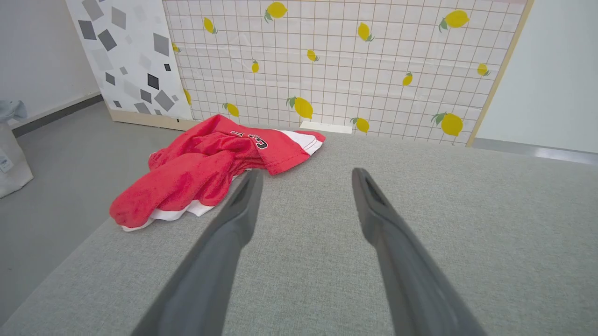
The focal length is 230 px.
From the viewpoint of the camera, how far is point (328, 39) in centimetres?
79.4

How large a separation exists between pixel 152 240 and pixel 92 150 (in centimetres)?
116.8

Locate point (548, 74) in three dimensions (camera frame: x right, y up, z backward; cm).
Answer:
(97.2, 32.7, -82.3)

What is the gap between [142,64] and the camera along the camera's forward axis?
101.5 centimetres

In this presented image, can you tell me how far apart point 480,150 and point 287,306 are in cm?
43.2

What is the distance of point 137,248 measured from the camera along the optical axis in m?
0.24

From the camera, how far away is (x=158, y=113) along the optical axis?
1.16 meters

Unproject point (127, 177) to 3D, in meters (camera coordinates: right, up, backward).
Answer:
(-0.684, -0.074, -0.897)

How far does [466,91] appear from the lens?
776 mm

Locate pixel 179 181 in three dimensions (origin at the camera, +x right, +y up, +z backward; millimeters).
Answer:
(-136, -26, -260)

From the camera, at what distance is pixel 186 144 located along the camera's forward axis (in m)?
0.32

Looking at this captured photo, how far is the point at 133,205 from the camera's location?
0.806 ft

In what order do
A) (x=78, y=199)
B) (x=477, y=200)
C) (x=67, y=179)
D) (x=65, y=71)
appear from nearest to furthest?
(x=477, y=200) < (x=78, y=199) < (x=67, y=179) < (x=65, y=71)

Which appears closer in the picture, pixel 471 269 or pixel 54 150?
pixel 471 269

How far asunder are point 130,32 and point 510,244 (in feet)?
4.37

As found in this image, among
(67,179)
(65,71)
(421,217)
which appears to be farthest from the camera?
(65,71)

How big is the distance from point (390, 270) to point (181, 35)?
110.4 centimetres

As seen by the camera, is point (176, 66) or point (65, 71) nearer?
point (176, 66)

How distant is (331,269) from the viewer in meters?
0.22

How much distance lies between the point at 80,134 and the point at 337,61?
4.579 ft

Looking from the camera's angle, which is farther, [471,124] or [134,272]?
[471,124]

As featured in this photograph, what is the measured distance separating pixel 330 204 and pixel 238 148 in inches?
5.79

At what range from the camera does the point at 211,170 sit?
0.28m
